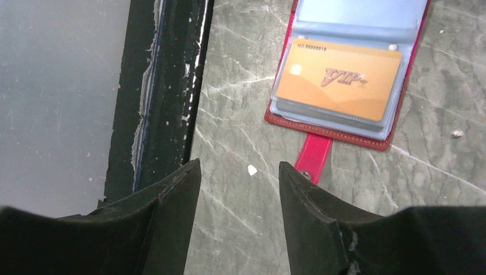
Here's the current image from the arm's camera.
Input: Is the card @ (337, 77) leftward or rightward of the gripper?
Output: right
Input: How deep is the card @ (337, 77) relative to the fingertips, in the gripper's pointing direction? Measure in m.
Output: approx. 0.083 metres
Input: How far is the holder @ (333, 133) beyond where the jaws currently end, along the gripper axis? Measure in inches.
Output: approx. 2.1 inches
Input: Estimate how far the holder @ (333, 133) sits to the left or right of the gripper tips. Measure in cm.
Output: 7.7 centimetres right
